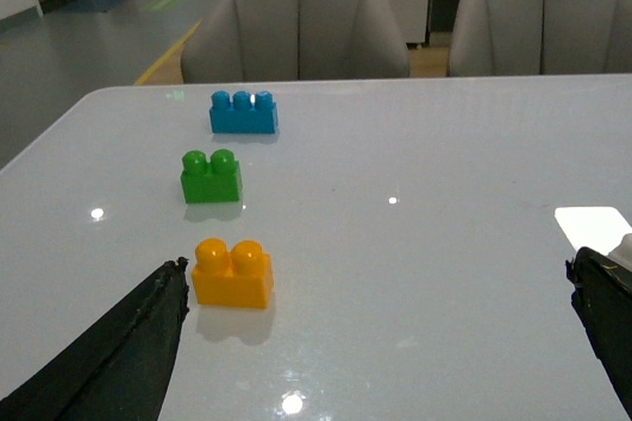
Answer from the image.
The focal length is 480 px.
Camera-to-yellow block range? Use centimetres.

Roughly 39.8 centimetres.

Would the yellow block go between two walls 9 centimetres apart? Reply YES or NO.

YES

